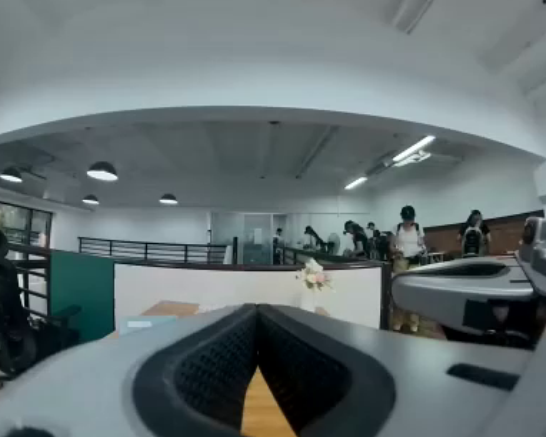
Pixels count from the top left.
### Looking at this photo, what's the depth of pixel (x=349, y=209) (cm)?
around 620.2 cm

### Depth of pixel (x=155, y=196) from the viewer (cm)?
around 557.2 cm

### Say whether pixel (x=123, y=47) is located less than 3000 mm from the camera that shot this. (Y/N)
Y

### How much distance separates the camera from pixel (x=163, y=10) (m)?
around 1.468 m

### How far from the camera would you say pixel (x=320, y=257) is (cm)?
around 277.7 cm

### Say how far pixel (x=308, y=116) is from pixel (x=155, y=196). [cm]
around 539.4 cm

